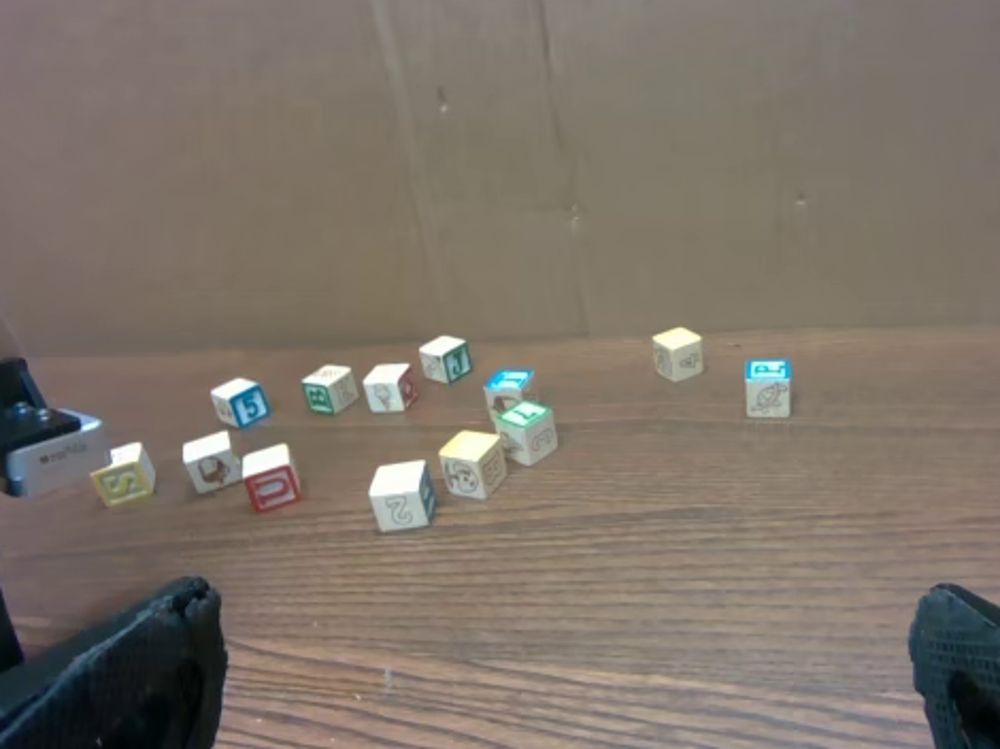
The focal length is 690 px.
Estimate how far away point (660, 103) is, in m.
0.557
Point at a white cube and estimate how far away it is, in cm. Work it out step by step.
Position in the image: (403, 496)
Edges: (398, 465), (407, 528)
Apparent size = sqrt((407 - 398)^2 + (528 - 465)^2) = 64 px
True size ≈ 3.9 cm
Distance = focal length * true size / apparent size = 690 * 3.9 / 64 = 42.0 cm
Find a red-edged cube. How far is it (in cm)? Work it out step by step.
Position in the image: (271, 471)
Edges: (261, 451), (280, 506)
Apparent size = sqrt((280 - 261)^2 + (506 - 451)^2) = 58 px
True size ≈ 3.9 cm
Distance = focal length * true size / apparent size = 690 * 3.9 / 58 = 46.4 cm
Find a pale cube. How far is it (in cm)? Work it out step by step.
Position in the image: (473, 452)
Edges: (441, 464), (505, 464)
Apparent size = 505 - 441 = 64 px
True size ≈ 4.1 cm
Distance = focal length * true size / apparent size = 690 * 4.1 / 64 = 44.2 cm
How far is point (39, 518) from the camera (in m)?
0.486
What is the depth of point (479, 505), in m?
0.438
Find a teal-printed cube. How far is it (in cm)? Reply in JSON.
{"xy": [237, 398], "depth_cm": 57.2}
